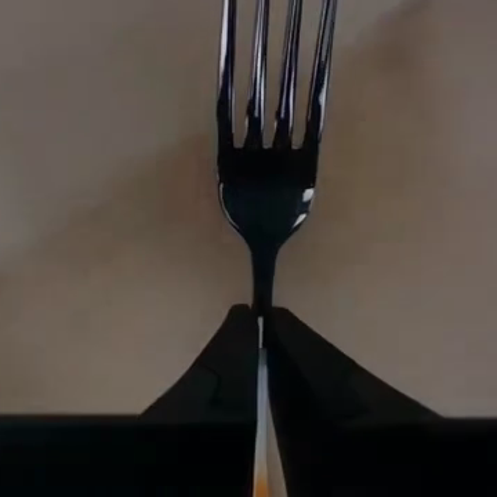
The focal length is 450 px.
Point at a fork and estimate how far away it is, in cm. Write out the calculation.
Pixel: (267, 174)
Edge pixels: (217, 167), (315, 174)
Apparent size = √((315 - 217)² + (174 - 167)²) = 98 px
Actual size ≈ 2.2 cm
Depth = focal length × actual size / apparent size = 450 × 2.2 / 98 = 10.1 cm
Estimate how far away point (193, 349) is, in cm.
12.8
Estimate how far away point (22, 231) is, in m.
0.11
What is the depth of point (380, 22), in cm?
9.5
